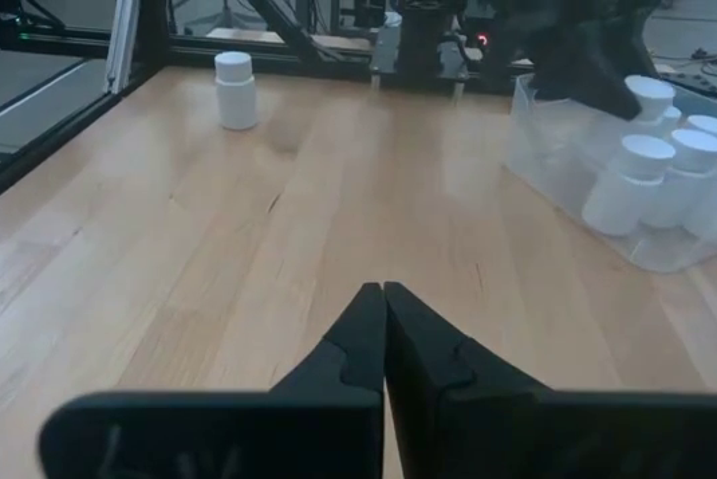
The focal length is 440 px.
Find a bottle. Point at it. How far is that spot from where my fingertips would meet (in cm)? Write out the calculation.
Where the fingertips would meet: pixel (381, 315), depth ~ 10.9 cm
Bottle: pixel (235, 78), depth ~ 43.2 cm
Forward = object depth - fingertip depth = 43.2 - 10.9 = 32.3 cm
Right of the fingertips ~ -11.4 cm
Down from the fingertips ~ -17.9 cm
Total distance = sqrt(forward**2 + right**2 + down**2) = sqrt(32.3**2 + (-11.4)**2 + (-17.9)**2) = 38.6 cm
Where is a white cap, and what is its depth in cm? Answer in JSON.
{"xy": [702, 149], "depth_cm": 31.8}
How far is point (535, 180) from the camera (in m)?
0.397
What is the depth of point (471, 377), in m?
0.063
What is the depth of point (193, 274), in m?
0.302
